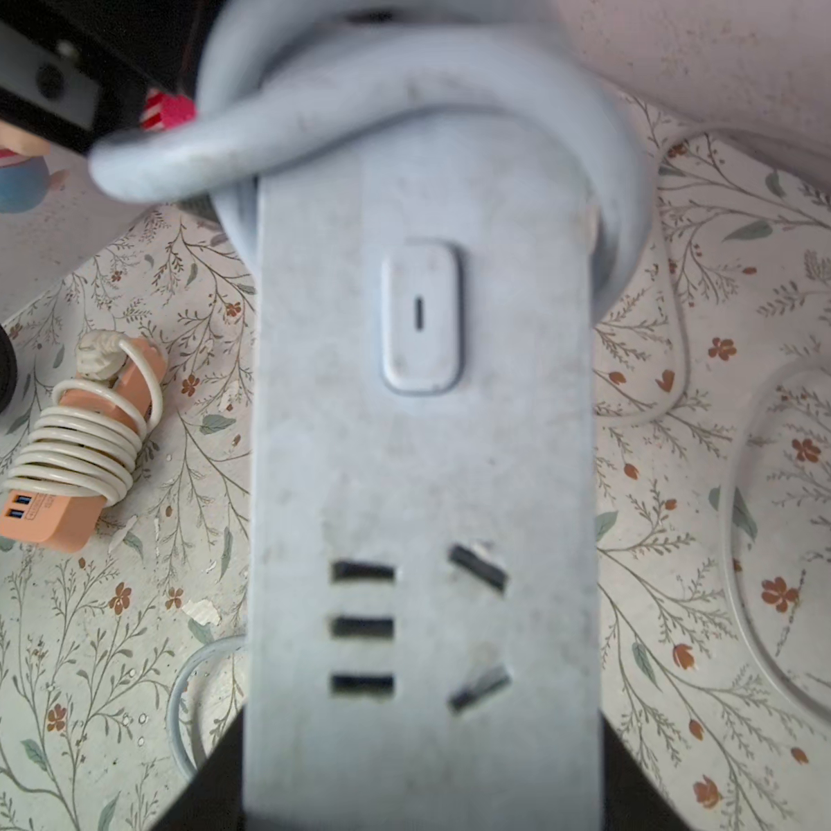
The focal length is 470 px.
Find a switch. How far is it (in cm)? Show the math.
Location: (422, 269)
Endpoints: (420, 240), (422, 394)
Size in pixels = √((422 - 420)² + (394 - 240)²) = 154 px
True size ≈ 1.9 cm
Depth = focal length · true size / size in pixels = 470 · 1.9 / 154 = 5.8 cm
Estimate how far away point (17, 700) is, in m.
0.333
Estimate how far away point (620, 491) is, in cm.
29.2
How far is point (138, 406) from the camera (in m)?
0.377
